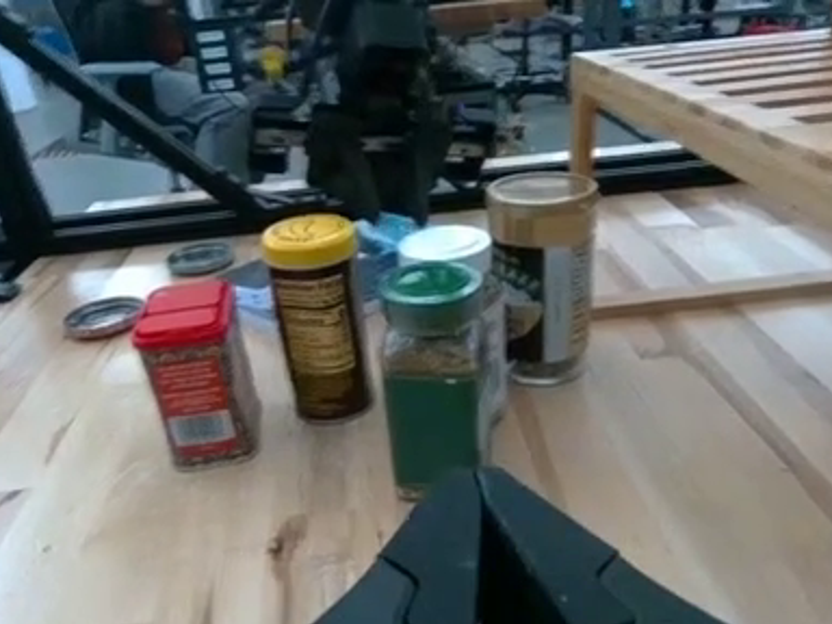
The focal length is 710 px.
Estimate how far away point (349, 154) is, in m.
0.489
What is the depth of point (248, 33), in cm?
211.1
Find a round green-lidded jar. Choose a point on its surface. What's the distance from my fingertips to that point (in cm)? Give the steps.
Where the fingertips would meet: pixel (476, 509), depth ≈ 10.9 cm
Round green-lidded jar: pixel (432, 291), depth ≈ 29.1 cm
Ahead = object depth − fingertip depth = 29.1 − 10.9 = 18.2 cm
Right of the fingertips ≈ -0.1 cm
Down from the fingertips ≈ -5.8 cm
Total distance = √(ahead² + right² + down²) = √(18.2² + (-0.1)² + (-5.8)²) = 19.1 cm
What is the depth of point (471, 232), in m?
0.337
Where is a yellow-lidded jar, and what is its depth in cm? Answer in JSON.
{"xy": [306, 241], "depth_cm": 35.0}
